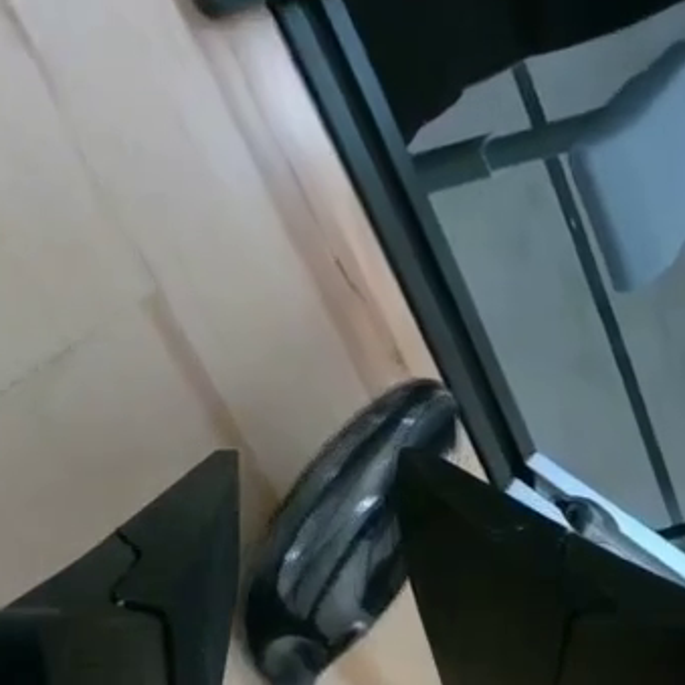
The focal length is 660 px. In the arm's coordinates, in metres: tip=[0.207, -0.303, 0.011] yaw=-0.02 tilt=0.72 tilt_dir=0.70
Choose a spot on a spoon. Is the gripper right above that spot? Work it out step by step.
Spoon: pixel (350, 524)
Where the gripper would land: (294, 474)
Gap right in the picture ≈ 0.009 m
Gap up in the picture ≈ -0.009 m
Picture right, in the arm's axes = (cos(yaw), sin(yaw)) = (cos(-0.02), sin(-0.02)) = (1.000, -0.020)
Picture up, in the arm's axes = (-sin(yaw), cos(yaw)) = (0.020, 1.000)
Move = gap right * picture right + gap up * picture up = 0.009 * (1.000, -0.020) + (-0.009) * (0.020, 1.000) = (0.009, -0.009) m
Goal = tip + move = (0.207, -0.303) + (0.009, -0.009) = (0.216, -0.312) m
Length of the move = sqrt(0.009^2 + (-0.009)^2) = 0.013 m
Lined up (within 0.02 m)? 0.013 < 0.02, so yes
